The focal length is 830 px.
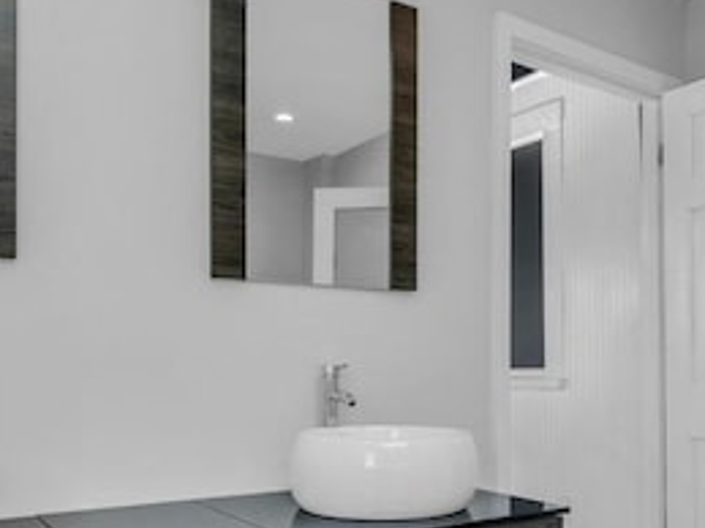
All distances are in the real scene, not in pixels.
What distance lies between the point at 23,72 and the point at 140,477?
89cm

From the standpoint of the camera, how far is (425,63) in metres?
2.44

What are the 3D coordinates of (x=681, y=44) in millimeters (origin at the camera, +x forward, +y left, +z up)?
(3218, -1286, 842)

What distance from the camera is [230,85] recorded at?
2.10 metres

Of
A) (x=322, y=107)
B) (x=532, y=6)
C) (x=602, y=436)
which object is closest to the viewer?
(x=322, y=107)

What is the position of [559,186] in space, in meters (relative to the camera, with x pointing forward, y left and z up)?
(3.57, -0.90, 0.33)

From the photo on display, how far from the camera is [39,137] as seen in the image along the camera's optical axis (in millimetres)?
1871

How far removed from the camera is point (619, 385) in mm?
3195

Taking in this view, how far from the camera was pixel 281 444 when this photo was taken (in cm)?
206

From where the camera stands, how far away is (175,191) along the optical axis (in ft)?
6.60

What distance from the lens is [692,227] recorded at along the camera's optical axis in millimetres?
2903

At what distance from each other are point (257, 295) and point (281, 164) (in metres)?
0.34

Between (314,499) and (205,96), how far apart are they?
980 millimetres

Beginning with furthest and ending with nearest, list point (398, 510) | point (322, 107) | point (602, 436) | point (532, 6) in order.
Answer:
point (602, 436)
point (532, 6)
point (322, 107)
point (398, 510)

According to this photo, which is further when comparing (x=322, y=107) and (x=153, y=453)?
(x=322, y=107)

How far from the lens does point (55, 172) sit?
188 centimetres

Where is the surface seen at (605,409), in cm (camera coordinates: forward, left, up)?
(324, -104, -59)

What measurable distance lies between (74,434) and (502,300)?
50.2 inches

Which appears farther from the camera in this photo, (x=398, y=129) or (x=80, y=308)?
(x=398, y=129)

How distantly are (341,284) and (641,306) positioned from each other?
4.71 ft

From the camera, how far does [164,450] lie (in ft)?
6.26

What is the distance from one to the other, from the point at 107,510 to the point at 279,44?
119 centimetres

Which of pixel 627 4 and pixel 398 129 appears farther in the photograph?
pixel 627 4
